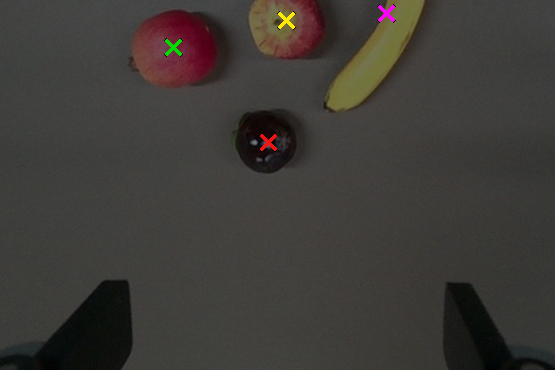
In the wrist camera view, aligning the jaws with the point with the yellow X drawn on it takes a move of 2.0 cm left and 11.3 cm up.
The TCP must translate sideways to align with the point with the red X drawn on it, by 4.0 cm left.
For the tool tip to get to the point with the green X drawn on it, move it 12.6 cm left, 8.9 cm up and 33.8 cm forward.
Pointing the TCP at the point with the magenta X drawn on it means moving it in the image up.
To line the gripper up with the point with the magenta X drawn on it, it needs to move 7.1 cm right.
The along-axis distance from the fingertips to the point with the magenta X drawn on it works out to 33.8 cm.
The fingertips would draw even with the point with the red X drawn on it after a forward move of 34.8 cm.
